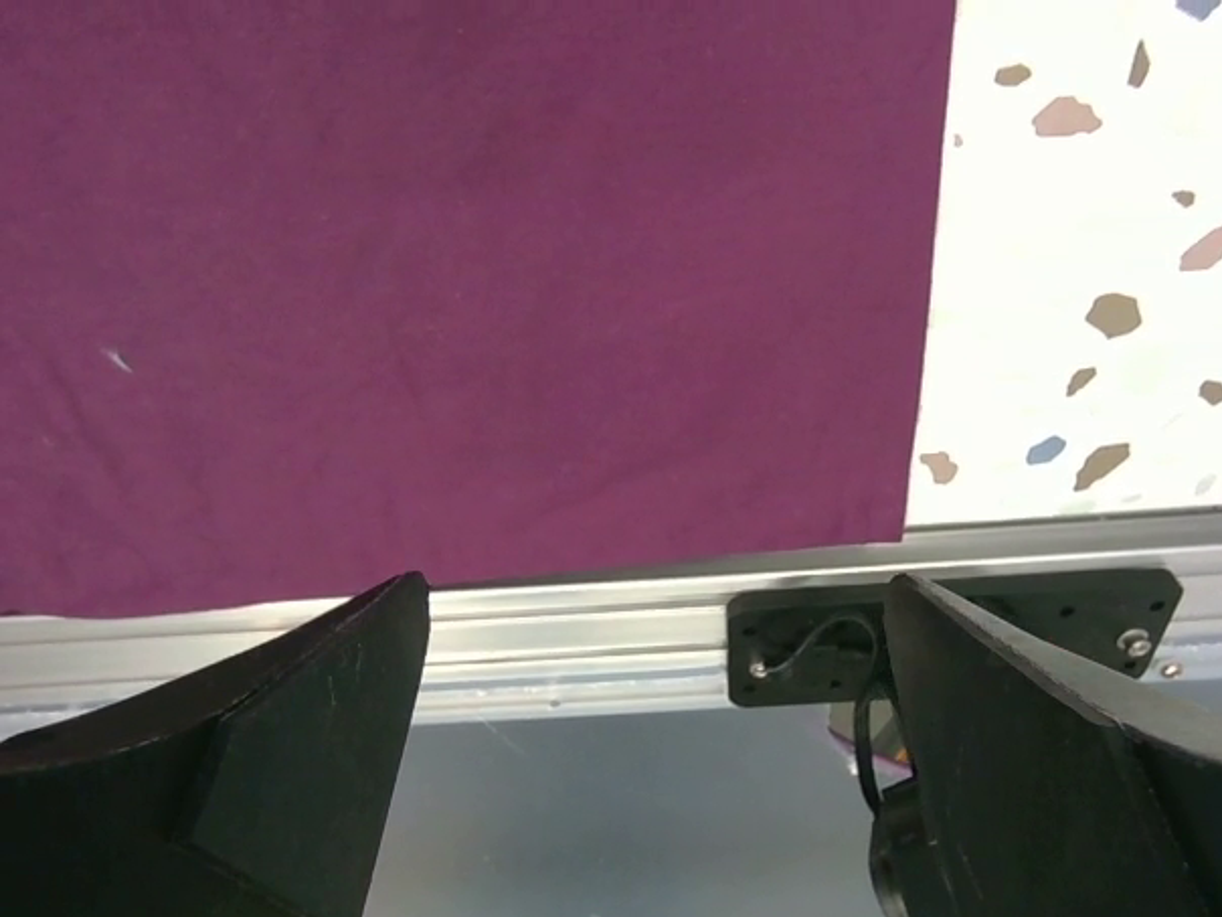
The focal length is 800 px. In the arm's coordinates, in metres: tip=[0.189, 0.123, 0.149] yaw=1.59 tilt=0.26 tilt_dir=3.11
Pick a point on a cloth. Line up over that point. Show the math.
Cloth: pixel (466, 292)
Spot straight below the gripper: (655, 305)
Gap right in the image ~ -0.062 m
Gap up in the image ~ 0.006 m
Image right, in the arm's axes = (cos(yaw), sin(yaw)) = (cos(1.59), sin(1.59)) = (-0.019, 1.000)
Image up, in the arm's axes = (-sin(yaw), cos(yaw)) = (-1.000, -0.019)
Move = gap right * image right + gap up * image up = -0.062 * (-0.019, 1.000) + 0.006 * (-1.000, -0.019) = (-0.005, -0.062) m
Goal = tip + move = (0.189, 0.123) + (-0.005, -0.062) = (0.184, 0.061) m
Distance to move = sqrt((-0.005)**2 + (-0.062)**2) = 0.062 m
Lined up already (within 0.02 m)? 0.062 >= 0.02, so no
